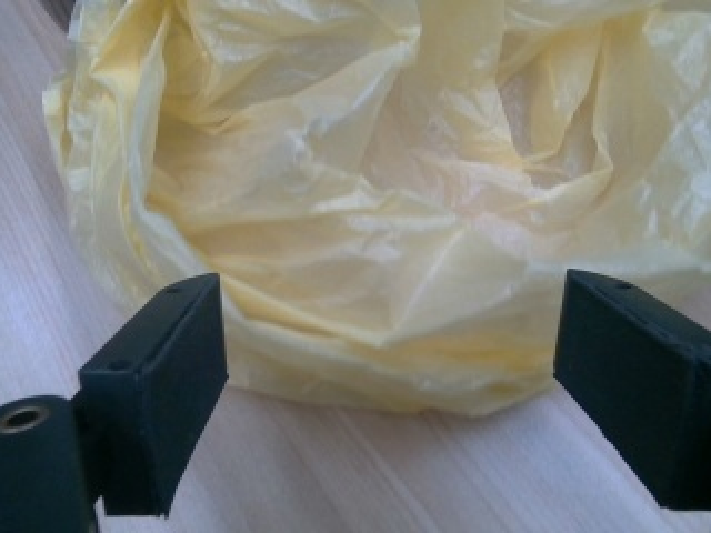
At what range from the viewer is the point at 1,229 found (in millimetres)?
209

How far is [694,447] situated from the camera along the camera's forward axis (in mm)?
70

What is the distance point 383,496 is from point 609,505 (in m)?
0.087

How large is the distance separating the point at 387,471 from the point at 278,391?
5.2 cm

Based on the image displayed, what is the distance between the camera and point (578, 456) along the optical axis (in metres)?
0.192

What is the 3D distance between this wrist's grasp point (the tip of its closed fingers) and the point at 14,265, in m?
0.176

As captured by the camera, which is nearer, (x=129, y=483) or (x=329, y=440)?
(x=129, y=483)

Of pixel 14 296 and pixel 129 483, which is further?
pixel 14 296

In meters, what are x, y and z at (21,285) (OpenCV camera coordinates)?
(-0.140, 0.008, 0.198)

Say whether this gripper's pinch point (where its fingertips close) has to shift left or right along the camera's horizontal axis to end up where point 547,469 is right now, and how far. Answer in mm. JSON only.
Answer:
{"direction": "right", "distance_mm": 68}

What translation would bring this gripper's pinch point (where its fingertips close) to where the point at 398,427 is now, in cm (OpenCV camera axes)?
(1.0, 5.7, 7.8)

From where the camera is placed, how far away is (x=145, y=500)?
0.069 meters

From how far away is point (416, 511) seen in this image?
0.178 metres

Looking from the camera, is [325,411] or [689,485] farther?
[325,411]

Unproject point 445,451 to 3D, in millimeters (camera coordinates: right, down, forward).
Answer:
(35, 73, 191)

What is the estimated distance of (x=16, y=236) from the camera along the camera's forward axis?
8.17 inches

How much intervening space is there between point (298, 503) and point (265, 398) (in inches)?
1.58

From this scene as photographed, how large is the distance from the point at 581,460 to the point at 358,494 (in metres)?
0.089

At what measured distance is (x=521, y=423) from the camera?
0.644 ft

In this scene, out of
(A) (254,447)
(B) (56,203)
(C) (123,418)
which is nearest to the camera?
(C) (123,418)

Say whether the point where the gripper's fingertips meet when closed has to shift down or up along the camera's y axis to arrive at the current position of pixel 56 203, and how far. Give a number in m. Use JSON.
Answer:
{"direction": "up", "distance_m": 0.035}

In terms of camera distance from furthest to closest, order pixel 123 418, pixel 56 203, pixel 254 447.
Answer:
1. pixel 56 203
2. pixel 254 447
3. pixel 123 418

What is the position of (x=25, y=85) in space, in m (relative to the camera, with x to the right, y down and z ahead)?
(-0.173, -0.095, 0.247)

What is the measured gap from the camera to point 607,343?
85mm

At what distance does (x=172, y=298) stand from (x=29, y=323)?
0.475 feet

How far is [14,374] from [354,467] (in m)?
0.136

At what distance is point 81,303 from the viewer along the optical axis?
0.645 feet
